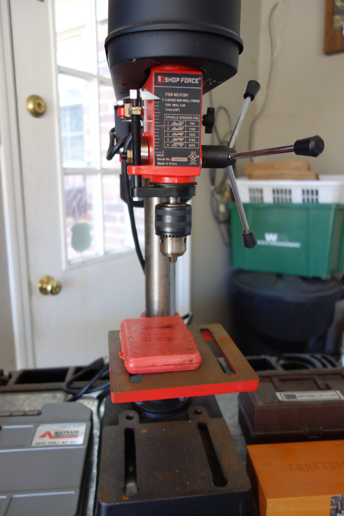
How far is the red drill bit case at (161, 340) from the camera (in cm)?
50.4
